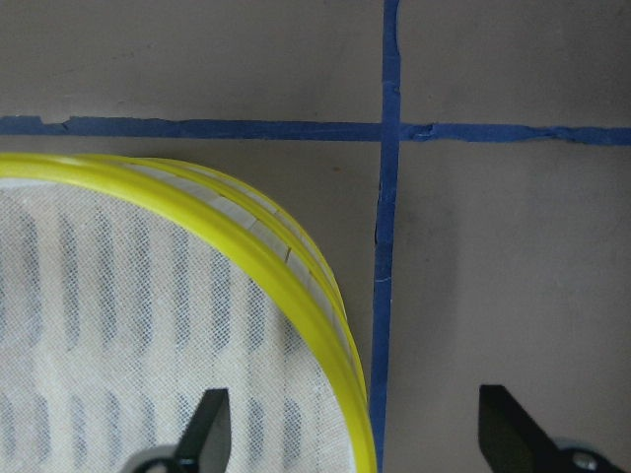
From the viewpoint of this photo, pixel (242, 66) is 24.3cm away.
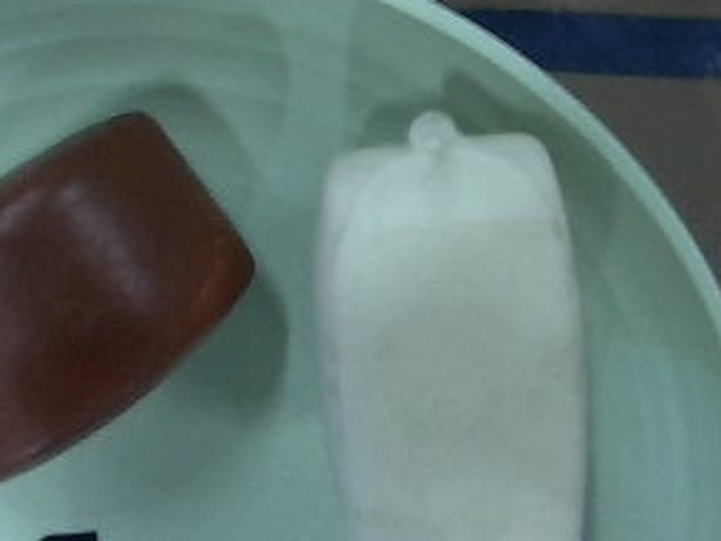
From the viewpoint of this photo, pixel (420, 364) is 15.5cm away.
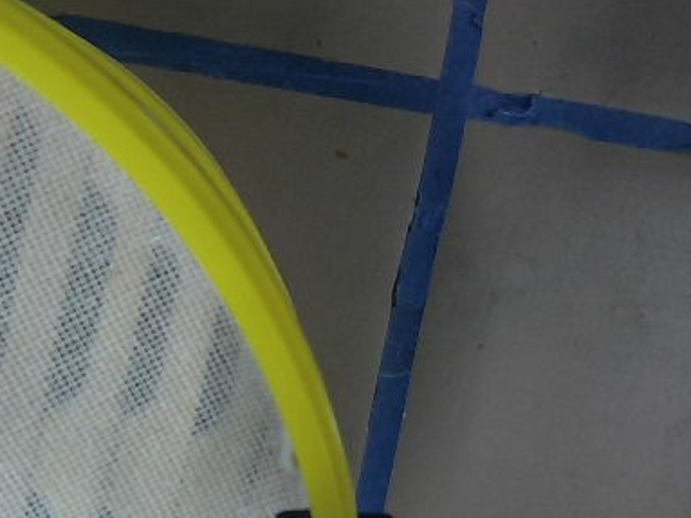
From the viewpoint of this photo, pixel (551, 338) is 26.6cm away.
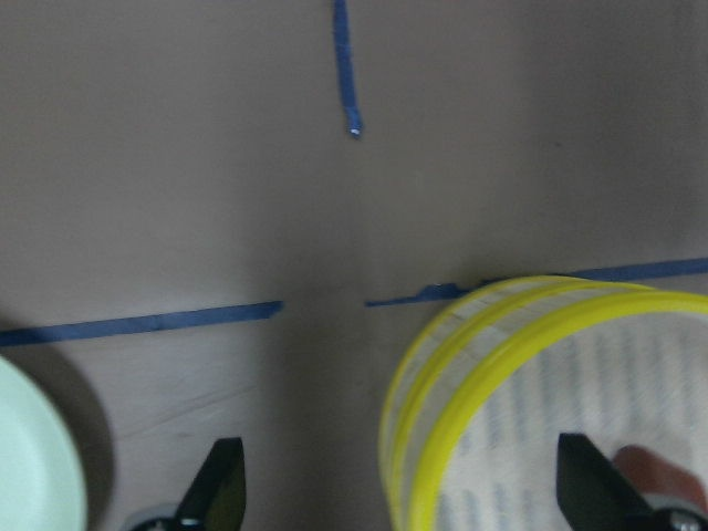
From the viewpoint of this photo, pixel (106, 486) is 35.5cm away.
